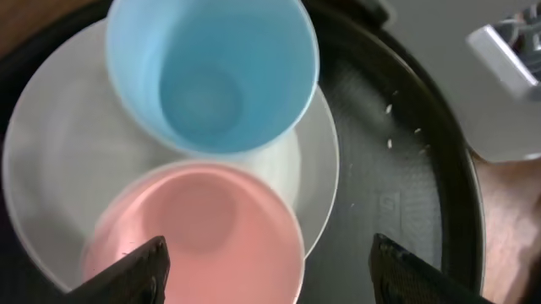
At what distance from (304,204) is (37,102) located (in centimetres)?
17.0

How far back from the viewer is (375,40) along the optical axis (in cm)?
20.0

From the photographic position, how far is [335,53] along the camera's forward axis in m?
0.21

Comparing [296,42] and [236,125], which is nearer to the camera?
[296,42]

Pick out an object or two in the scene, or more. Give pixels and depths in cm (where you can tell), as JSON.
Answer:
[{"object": "blue cup", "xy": [211, 76], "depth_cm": 17.4}, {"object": "pale blue-green plate", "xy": [325, 160], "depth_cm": 19.0}, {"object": "small pink cup", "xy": [198, 232]}]

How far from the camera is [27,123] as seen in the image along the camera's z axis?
144mm

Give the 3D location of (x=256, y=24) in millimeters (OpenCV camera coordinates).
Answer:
(-6, -56, 119)

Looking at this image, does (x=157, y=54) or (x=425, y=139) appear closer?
(x=157, y=54)

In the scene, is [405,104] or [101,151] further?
[405,104]

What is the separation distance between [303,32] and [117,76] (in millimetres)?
71

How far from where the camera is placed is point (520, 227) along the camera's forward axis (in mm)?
257

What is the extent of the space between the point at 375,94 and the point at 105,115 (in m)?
0.19

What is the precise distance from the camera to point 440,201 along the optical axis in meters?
0.23

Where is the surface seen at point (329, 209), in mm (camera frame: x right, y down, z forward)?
(39, 38, 183)

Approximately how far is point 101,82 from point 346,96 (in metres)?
0.17

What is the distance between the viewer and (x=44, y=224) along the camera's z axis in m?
0.15

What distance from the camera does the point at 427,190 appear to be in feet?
0.75

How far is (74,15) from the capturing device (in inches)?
5.91
